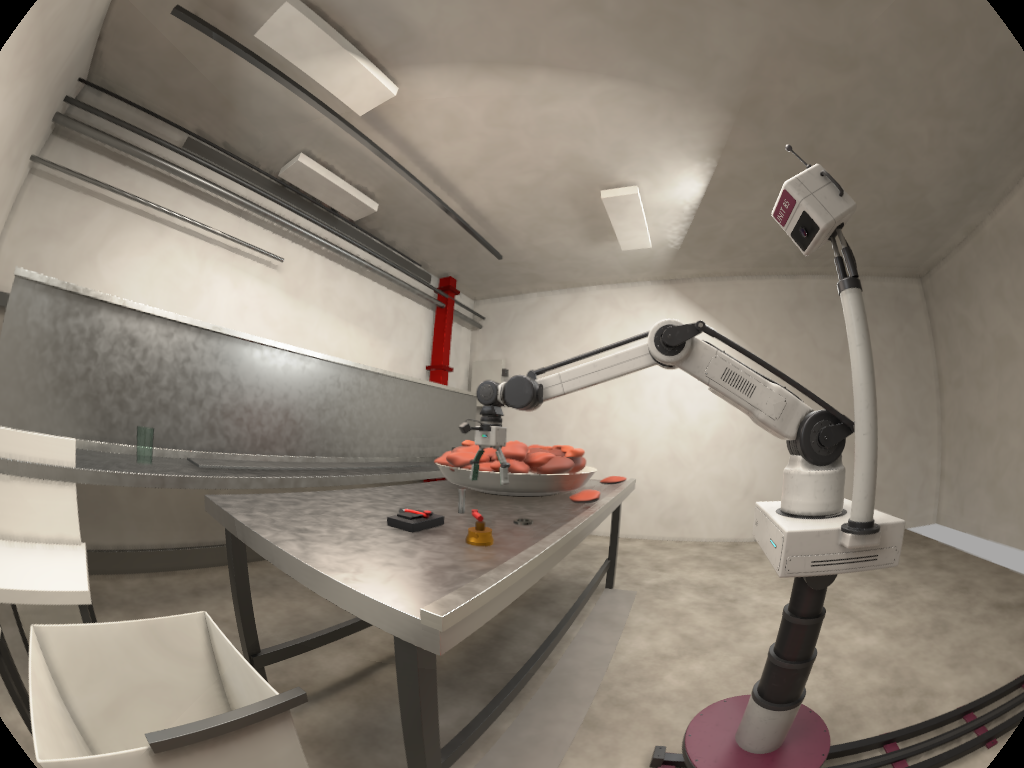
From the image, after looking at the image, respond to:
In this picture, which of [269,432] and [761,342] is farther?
[761,342]

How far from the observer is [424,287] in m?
4.31

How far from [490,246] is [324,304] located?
1721mm

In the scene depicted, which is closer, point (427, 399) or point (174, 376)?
point (174, 376)

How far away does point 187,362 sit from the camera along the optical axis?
62.73 inches

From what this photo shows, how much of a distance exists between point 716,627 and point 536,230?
3.56m

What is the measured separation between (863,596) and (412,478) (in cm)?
350.1

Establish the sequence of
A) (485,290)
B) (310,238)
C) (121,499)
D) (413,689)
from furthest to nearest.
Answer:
(485,290) → (310,238) → (121,499) → (413,689)

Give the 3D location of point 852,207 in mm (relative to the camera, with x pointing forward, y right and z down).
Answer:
(464, 704, -365)

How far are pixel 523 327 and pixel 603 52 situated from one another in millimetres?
3721

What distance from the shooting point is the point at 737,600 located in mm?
1940

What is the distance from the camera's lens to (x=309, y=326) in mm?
2845

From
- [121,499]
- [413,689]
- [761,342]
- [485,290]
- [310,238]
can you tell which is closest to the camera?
[413,689]

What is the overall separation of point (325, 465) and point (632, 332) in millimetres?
3593

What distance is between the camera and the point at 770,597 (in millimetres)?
1862

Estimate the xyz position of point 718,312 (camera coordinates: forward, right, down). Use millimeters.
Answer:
(3824, 2437, -844)

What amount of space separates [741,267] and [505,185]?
2852 mm

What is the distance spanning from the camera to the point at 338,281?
3123 mm

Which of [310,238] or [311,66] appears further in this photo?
[310,238]

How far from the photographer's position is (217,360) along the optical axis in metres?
1.79

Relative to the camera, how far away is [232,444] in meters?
1.86

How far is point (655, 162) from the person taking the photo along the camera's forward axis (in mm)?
2211

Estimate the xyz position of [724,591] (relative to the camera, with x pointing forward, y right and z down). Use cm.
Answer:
(213.2, 159.1, 155.4)
